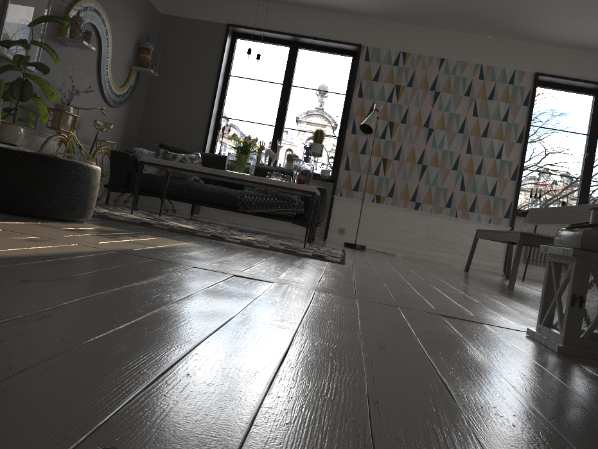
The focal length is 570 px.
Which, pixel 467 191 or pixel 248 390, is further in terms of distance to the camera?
pixel 467 191

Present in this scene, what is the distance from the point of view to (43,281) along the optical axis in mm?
1387

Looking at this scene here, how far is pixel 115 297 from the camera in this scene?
4.50 ft

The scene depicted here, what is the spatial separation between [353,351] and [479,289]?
2755 mm

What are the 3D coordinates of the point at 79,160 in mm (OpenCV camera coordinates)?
(-1234, -358, 3194)

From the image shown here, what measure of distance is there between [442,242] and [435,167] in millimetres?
970

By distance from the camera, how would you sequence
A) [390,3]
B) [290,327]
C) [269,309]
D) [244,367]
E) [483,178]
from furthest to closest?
[483,178] → [390,3] → [269,309] → [290,327] → [244,367]

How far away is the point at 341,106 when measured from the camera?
125 ft

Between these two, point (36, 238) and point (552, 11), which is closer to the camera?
point (36, 238)

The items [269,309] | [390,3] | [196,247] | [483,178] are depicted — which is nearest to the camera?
[269,309]

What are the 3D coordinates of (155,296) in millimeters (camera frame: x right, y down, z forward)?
(-367, 183, 1474)

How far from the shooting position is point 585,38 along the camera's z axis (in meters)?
6.71

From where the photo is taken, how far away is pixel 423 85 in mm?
7305

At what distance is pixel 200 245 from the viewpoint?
10.7 ft

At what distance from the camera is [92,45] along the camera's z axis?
19.6 feet

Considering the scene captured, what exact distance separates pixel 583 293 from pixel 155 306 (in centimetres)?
128

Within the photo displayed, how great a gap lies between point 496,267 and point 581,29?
9.95 ft

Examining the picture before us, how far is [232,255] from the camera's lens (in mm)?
2984

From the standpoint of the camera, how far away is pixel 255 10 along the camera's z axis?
24.6 ft

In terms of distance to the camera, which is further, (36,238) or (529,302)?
(529,302)

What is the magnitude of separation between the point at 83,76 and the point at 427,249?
4554 mm

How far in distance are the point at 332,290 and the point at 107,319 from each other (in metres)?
1.23

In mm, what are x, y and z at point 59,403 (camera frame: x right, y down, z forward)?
(-283, 211, 693)
